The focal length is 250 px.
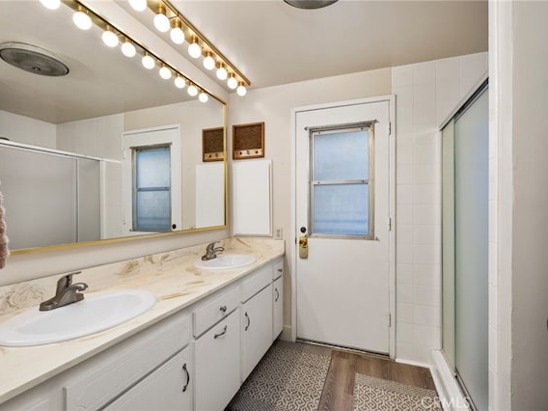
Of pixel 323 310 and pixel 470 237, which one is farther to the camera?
pixel 323 310

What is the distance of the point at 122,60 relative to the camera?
1.49 metres

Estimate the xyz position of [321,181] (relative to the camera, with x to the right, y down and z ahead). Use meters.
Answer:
(0.41, -0.20, 2.17)

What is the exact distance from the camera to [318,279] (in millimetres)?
2169

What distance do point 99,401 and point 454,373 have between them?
1.90m

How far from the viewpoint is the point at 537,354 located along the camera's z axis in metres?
0.75

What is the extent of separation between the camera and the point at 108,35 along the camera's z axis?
4.43 ft

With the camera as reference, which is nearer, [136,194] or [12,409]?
[12,409]

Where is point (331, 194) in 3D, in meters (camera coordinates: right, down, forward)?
(0.49, -0.09, 2.15)

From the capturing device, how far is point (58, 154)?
1210mm

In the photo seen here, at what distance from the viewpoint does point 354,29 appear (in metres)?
1.56

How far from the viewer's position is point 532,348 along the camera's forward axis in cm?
75

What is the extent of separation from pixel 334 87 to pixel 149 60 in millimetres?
1395

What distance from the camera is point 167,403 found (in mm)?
1004

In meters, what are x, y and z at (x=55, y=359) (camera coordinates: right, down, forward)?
(-0.57, 0.40, 0.68)

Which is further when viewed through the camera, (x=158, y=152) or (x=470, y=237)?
(x=158, y=152)

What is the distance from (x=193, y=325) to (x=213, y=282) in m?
0.24

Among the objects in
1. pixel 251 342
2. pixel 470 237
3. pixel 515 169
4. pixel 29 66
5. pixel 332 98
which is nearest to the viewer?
pixel 515 169

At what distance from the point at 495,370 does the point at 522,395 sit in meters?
0.08

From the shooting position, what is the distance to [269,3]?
53.9 inches

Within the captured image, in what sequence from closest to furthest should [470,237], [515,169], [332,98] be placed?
[515,169], [470,237], [332,98]

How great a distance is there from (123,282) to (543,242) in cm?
177

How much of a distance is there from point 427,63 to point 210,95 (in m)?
1.73
